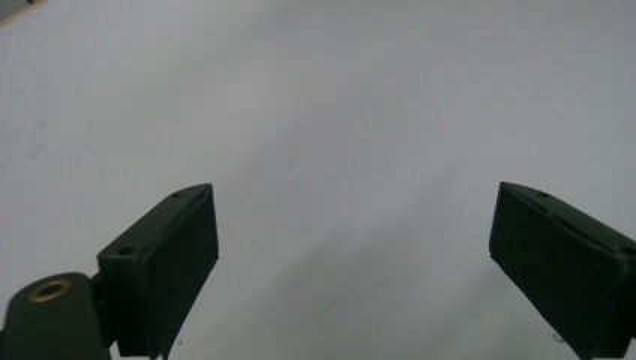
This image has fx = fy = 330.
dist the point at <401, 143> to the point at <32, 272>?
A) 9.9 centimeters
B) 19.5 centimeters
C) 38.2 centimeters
B)
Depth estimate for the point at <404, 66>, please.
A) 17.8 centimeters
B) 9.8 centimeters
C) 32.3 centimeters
A)
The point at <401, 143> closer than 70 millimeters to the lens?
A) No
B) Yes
A)
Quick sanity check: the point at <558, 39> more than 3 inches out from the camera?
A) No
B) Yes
B)
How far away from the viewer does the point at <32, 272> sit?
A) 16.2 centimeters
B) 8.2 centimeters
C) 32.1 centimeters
A)
